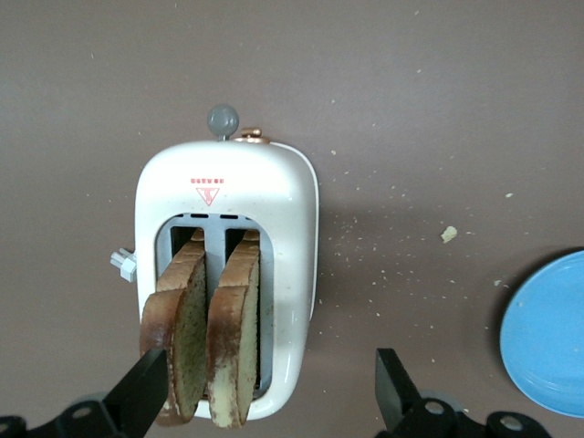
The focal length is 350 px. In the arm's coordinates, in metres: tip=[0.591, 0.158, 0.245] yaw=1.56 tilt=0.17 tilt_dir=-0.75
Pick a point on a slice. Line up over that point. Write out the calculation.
Slice: pixel (173, 326)
Where the gripper would land: (295, 282)
Error right in the image ~ -0.062 m
Error up in the image ~ -0.004 m
Image right, in the arm's axes = (cos(yaw), sin(yaw)) = (cos(1.56), sin(1.56)) = (0.011, 1.000)
Image up, in the arm's axes = (-sin(yaw), cos(yaw)) = (-1.000, 0.011)
Move = error right * image right + error up * image up = -0.062 * (0.011, 1.000) + (-0.004) * (-1.000, 0.011) = (0.003, -0.062) m
Goal = tip + move = (0.591, 0.158) + (0.003, -0.062) = (0.594, 0.096) m
Distance to move = sqrt(0.003**2 + (-0.062)**2) = 0.062 m
Lined up before the move (within 0.02 m)? 0.062 >= 0.02, so no
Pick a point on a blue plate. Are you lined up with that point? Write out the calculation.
Blue plate: pixel (542, 330)
Where the gripper would land: (295, 282)
Error right in the image ~ 0.264 m
Error up in the image ~ -0.113 m
Image right, in the arm's axes = (cos(yaw), sin(yaw)) = (cos(1.56), sin(1.56)) = (0.011, 1.000)
Image up, in the arm's axes = (-sin(yaw), cos(yaw)) = (-1.000, 0.011)
Move = error right * image right + error up * image up = 0.264 * (0.011, 1.000) + (-0.113) * (-1.000, 0.011) = (0.116, 0.263) m
Goal = tip + move = (0.591, 0.158) + (0.116, 0.263) = (0.707, 0.421) m
Distance to move = sqrt(0.116**2 + 0.263**2) = 0.287 m
Lined up (within 0.02 m)? 0.287 >= 0.02, so no
